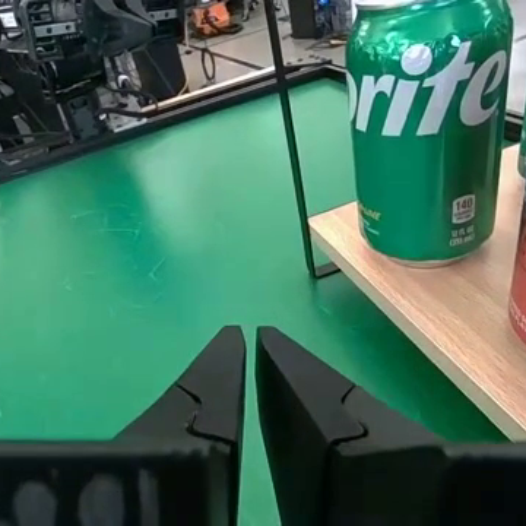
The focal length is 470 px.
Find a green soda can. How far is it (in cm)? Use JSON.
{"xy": [428, 46], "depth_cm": 17.6}
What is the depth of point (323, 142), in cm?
51.8
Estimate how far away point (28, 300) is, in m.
0.40
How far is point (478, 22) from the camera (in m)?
0.17
